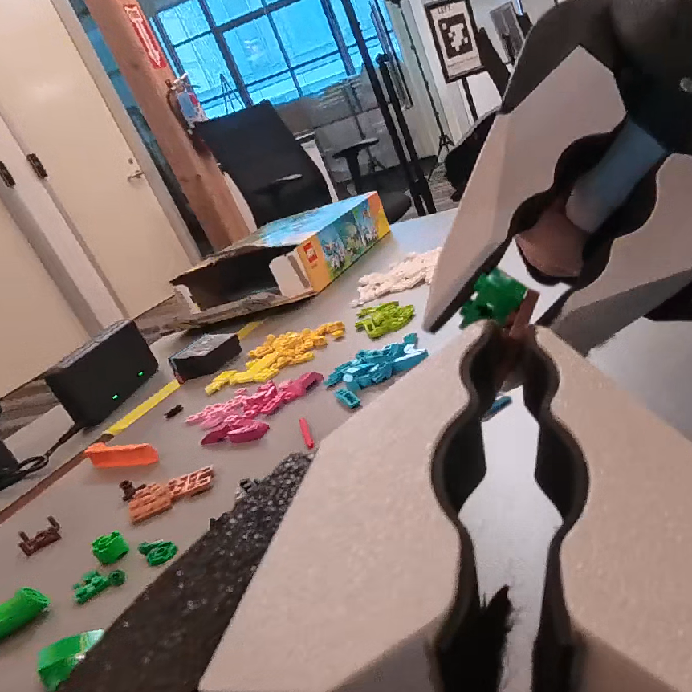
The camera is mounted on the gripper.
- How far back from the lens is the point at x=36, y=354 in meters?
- 4.61 m
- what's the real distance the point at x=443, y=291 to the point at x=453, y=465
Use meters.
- 0.07 m
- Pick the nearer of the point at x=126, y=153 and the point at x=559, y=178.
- The point at x=559, y=178
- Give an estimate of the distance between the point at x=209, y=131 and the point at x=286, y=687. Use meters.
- 2.98 m
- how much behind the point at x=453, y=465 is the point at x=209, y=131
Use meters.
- 2.78 m
